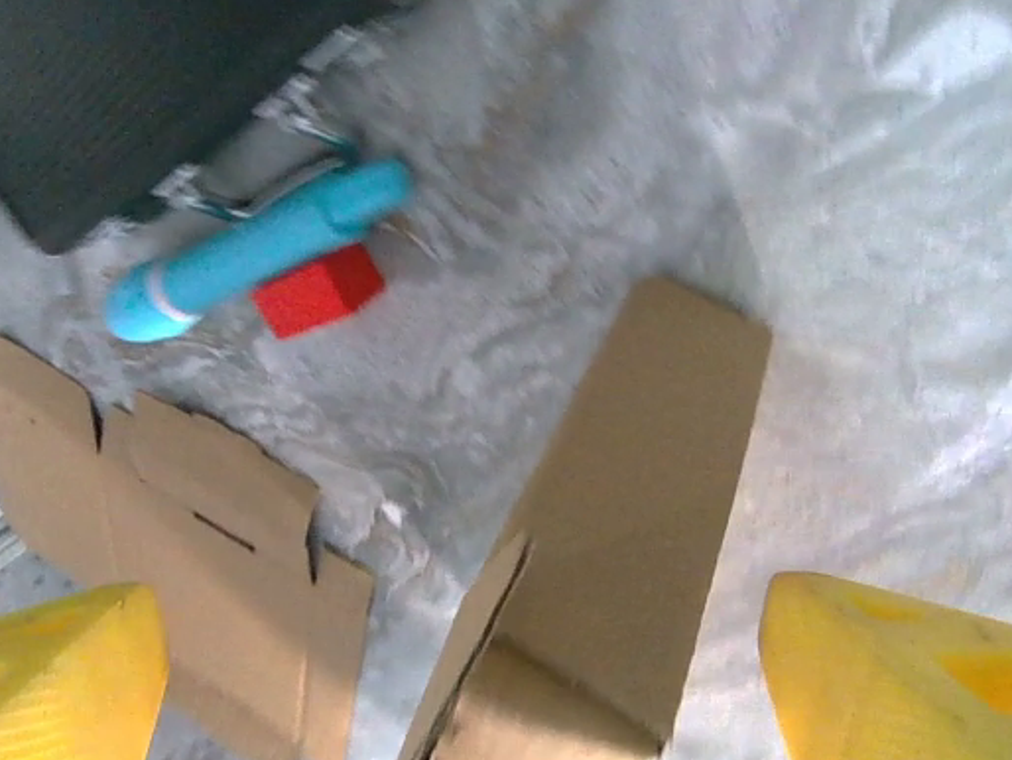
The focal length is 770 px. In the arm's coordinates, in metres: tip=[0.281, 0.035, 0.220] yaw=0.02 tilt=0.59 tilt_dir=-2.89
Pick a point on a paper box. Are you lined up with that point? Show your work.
Paper box: pixel (640, 481)
Going straight down, the gripper lands at: (817, 131)
Gap right in the image ~ -0.009 m
Gap up in the image ~ -0.065 m
Image right, in the arm's axes = (cos(yaw), sin(yaw)) = (cos(0.02), sin(0.02)) = (1.000, 0.020)
Image up, in the arm's axes = (-sin(yaw), cos(yaw)) = (-0.020, 1.000)
Move = gap right * image right + gap up * image up = -0.009 * (1.000, 0.020) + (-0.065) * (-0.020, 1.000) = (-0.008, -0.065) m
New position = tip + move = (0.281, 0.035) + (-0.008, -0.065) = (0.273, -0.030) m
Distance to move = sqrt((-0.008)**2 + (-0.065)**2) = 0.065 m
Lined up (within 0.02 m)? 0.065 >= 0.02, so no
